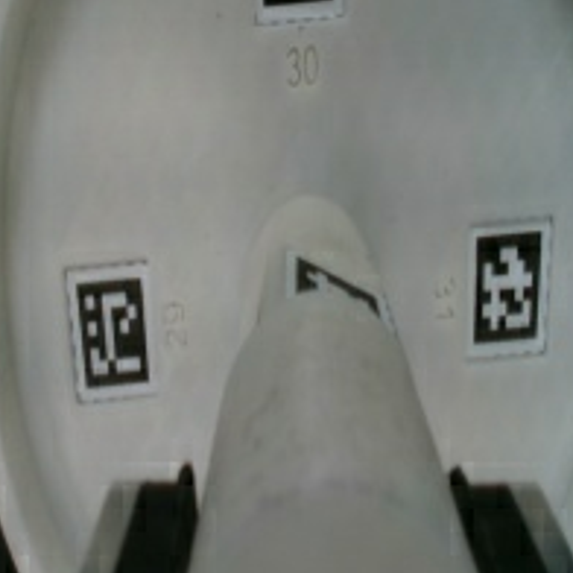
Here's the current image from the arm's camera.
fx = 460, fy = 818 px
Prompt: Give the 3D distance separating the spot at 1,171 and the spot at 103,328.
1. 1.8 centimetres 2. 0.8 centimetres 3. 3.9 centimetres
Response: 3

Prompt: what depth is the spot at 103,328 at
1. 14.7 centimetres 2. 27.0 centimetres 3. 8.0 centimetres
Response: 1

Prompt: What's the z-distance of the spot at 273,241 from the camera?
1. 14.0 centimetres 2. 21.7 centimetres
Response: 1

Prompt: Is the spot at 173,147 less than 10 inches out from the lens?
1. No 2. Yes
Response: 2

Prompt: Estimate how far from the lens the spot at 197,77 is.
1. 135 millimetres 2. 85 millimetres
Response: 1

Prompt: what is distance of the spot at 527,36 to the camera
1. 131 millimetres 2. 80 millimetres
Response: 1

